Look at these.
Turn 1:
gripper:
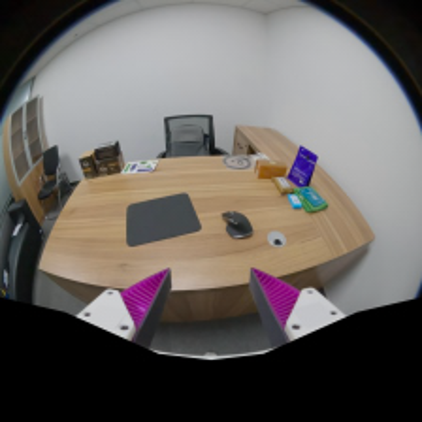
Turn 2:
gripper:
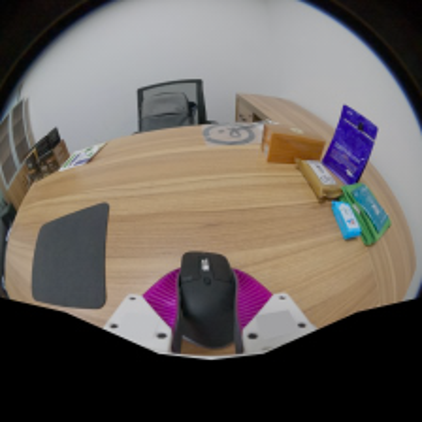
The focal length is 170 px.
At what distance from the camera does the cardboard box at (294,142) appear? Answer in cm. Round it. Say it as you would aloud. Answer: thirty-two centimetres
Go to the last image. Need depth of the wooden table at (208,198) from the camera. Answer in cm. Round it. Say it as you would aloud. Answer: twenty-nine centimetres
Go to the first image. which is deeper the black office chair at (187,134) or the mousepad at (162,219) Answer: the black office chair
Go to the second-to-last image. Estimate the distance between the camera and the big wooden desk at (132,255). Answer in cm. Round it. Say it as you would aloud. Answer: forty-five centimetres
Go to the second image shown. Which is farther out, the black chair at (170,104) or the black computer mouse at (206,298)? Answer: the black chair
